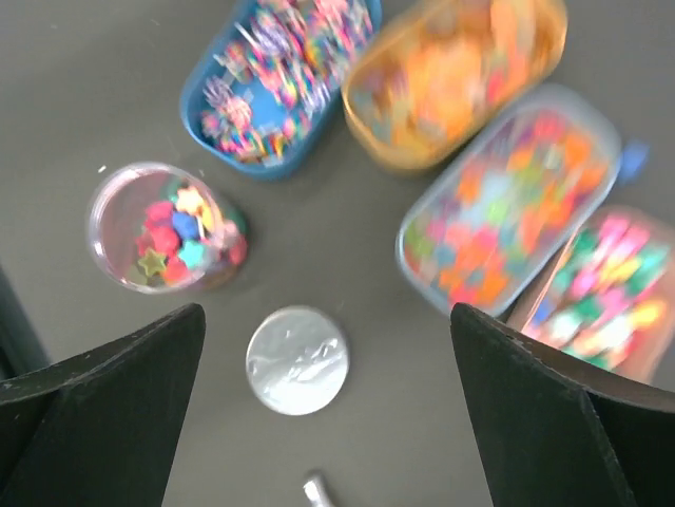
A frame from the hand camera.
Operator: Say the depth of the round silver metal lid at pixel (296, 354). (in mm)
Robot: Around 354 mm.
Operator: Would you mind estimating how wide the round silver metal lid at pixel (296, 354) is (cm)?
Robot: Around 9 cm.
